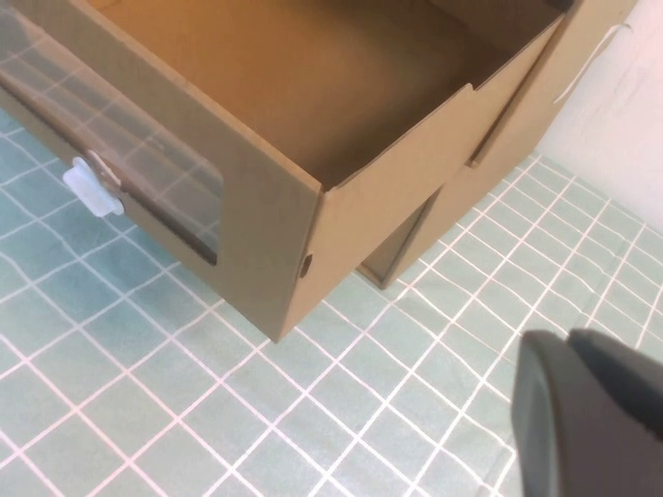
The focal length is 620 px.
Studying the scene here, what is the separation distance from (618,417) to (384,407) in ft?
1.273

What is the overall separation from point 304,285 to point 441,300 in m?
0.287

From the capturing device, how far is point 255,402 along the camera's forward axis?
0.429 meters

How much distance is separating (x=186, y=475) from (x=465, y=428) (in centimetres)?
20.5

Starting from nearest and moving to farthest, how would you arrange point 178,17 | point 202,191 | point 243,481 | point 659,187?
point 202,191
point 243,481
point 178,17
point 659,187

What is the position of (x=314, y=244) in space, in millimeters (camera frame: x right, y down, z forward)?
(-4, -4, 253)

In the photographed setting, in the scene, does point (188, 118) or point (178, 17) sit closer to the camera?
point (188, 118)

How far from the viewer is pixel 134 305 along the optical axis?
1.493ft

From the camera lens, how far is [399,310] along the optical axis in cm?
52.7

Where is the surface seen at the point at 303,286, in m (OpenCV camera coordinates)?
(-0.009, 0.014, 0.285)

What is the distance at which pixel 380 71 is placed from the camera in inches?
19.02

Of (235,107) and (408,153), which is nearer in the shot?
(408,153)

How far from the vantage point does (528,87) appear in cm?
38.2

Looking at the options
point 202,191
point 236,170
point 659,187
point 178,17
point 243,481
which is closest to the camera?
point 236,170

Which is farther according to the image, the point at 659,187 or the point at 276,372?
the point at 659,187

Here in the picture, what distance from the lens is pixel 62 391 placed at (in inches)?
15.61

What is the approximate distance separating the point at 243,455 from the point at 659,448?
0.359 meters

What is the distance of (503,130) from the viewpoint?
0.412 m

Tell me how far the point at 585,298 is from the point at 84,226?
0.459 metres

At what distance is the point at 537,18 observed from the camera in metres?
0.485

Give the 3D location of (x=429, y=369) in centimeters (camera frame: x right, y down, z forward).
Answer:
(8.4, 9.0, 49.3)

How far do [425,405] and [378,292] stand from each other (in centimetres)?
10.7

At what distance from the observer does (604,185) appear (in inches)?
29.23
